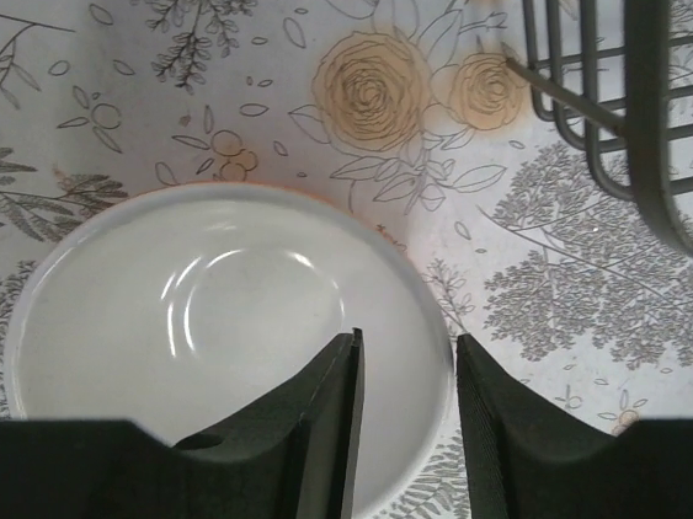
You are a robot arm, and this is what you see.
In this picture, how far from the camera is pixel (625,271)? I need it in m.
~0.208 meters.
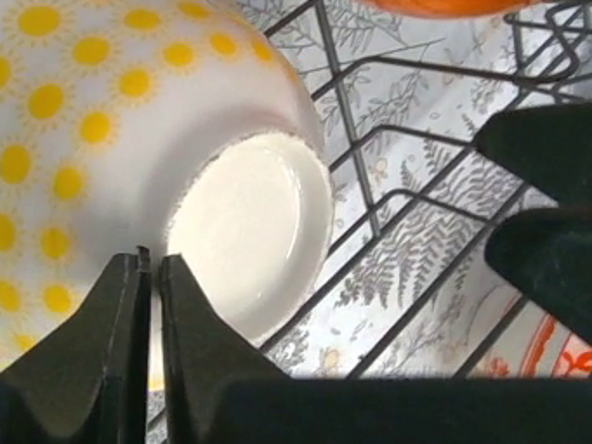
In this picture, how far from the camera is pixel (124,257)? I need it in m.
~0.135 meters.
